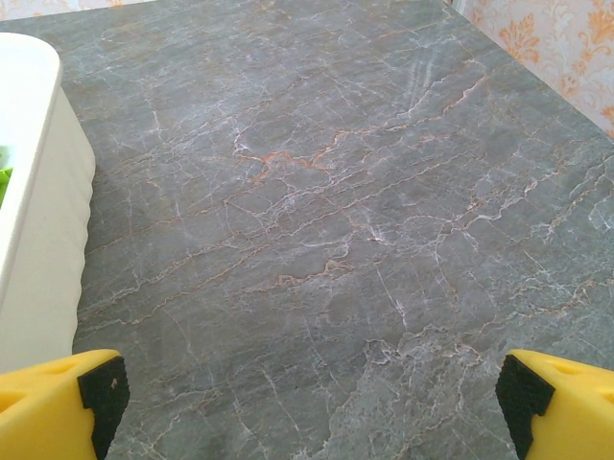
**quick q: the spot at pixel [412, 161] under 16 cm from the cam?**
No

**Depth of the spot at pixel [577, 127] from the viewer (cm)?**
23.7

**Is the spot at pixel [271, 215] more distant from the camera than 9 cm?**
Yes

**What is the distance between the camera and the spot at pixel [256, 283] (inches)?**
6.8

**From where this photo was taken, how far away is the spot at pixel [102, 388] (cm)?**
8.3

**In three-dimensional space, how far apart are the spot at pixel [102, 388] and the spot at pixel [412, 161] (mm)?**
189

